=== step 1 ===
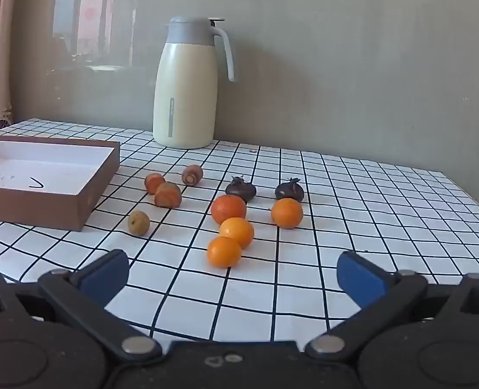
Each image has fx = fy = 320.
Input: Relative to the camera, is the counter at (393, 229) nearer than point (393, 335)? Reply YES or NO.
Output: NO
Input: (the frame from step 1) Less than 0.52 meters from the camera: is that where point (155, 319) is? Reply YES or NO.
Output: YES
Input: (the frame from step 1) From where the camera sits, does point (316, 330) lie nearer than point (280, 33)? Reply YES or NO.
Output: YES
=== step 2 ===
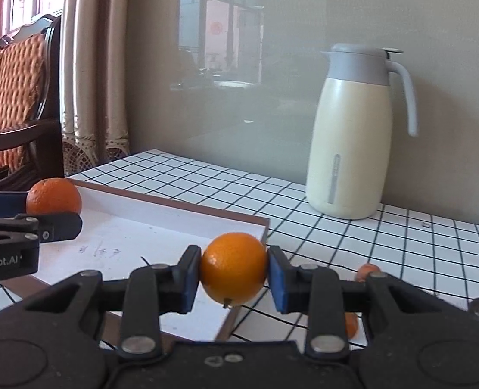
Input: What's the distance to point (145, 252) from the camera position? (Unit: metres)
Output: 0.384
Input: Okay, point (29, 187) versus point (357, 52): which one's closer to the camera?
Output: point (357, 52)
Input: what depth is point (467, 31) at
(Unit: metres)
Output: 0.402
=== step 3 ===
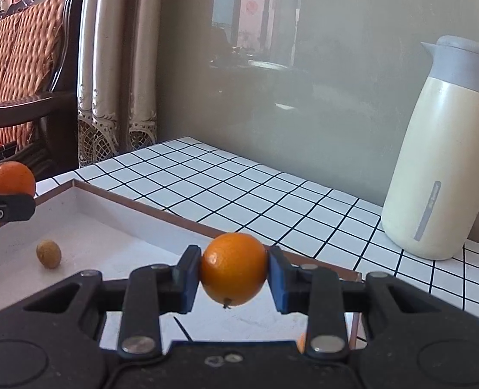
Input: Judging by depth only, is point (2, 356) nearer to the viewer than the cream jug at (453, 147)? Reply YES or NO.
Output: YES
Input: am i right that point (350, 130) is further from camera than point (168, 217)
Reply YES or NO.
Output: YES
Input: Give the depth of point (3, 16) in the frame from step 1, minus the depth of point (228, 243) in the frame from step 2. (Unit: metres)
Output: 0.485
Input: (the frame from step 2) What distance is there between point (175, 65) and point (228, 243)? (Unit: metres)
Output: 0.695
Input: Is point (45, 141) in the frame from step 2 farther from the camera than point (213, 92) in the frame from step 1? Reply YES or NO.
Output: YES
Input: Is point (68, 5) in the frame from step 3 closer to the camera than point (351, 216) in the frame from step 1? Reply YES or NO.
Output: NO
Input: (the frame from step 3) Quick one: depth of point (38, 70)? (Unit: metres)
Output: 0.709
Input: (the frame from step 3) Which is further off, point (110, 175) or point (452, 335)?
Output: point (110, 175)
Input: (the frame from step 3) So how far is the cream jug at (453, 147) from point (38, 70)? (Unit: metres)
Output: 0.941
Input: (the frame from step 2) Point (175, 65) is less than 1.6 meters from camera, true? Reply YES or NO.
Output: YES
